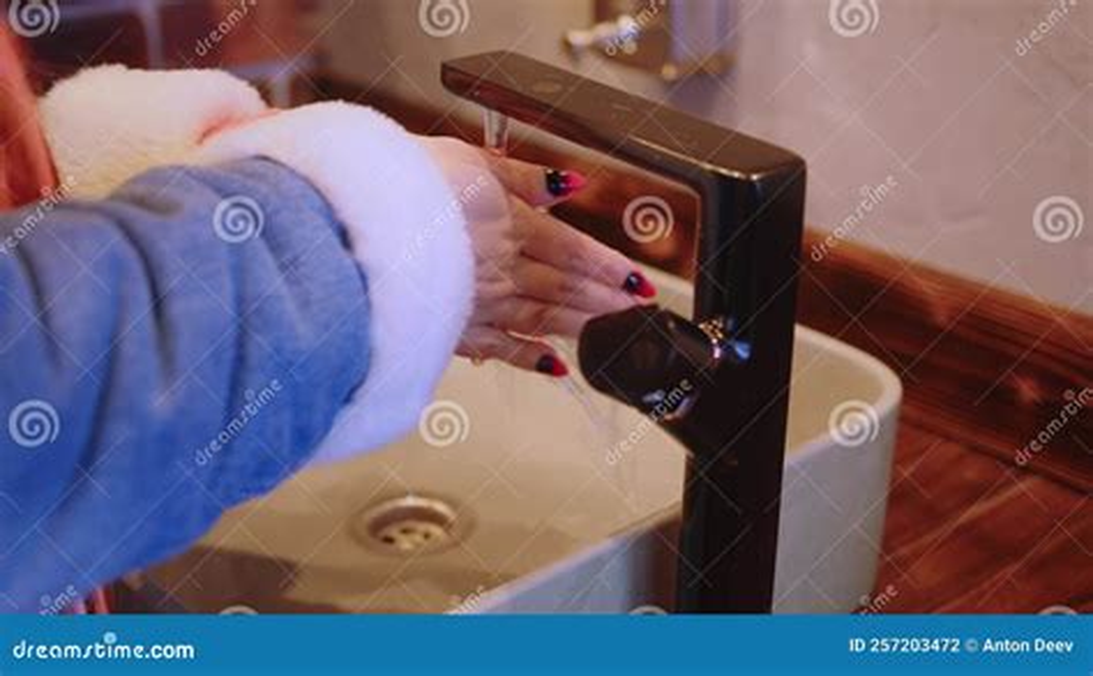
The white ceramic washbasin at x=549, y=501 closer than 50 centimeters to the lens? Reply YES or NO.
NO.
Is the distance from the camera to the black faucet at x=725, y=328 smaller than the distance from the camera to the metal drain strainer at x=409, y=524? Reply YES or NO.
YES.
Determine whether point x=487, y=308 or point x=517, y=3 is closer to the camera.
point x=487, y=308
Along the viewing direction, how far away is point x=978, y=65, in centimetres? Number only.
109.7
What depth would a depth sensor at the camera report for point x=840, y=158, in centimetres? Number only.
118.7
